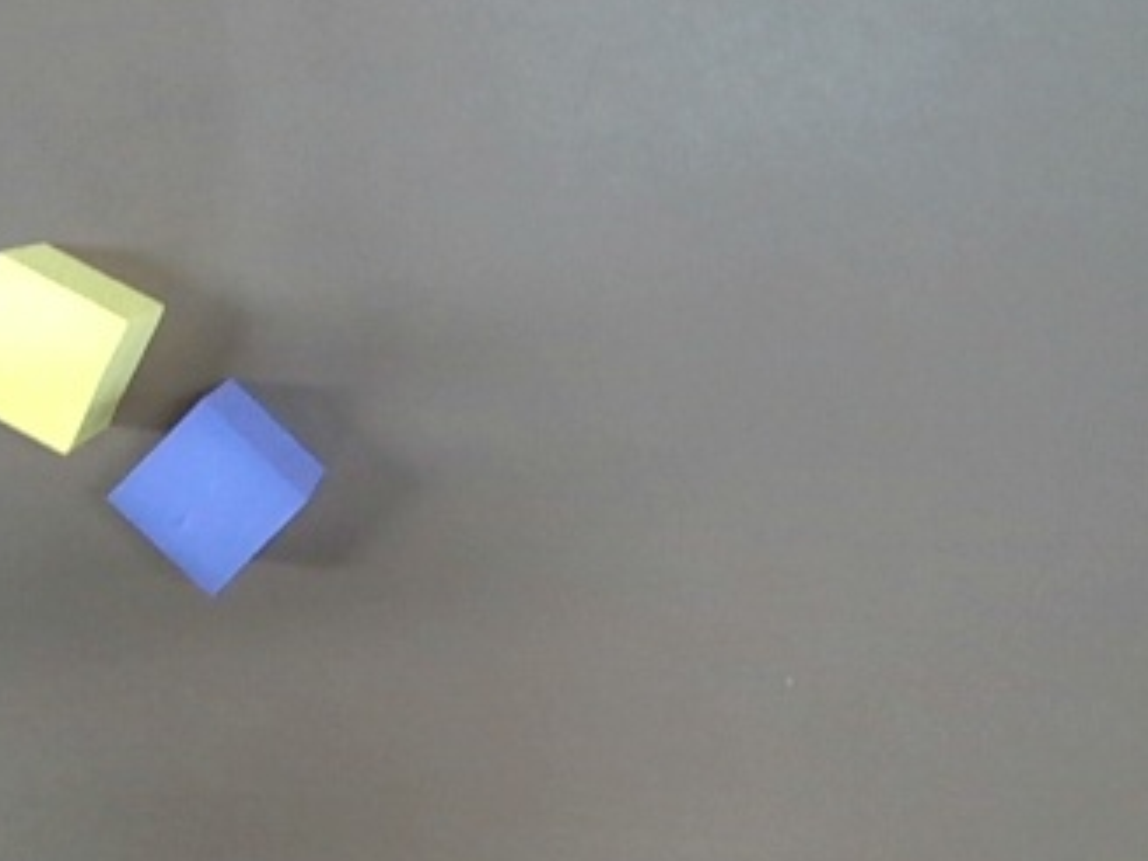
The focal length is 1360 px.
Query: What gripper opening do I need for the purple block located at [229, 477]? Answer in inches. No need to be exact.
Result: about 3 inches
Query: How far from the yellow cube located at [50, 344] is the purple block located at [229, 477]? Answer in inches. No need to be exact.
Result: about 4 inches
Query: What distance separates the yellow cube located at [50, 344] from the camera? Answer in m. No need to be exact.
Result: about 0.54 metres
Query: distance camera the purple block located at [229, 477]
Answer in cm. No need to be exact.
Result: about 56 centimetres
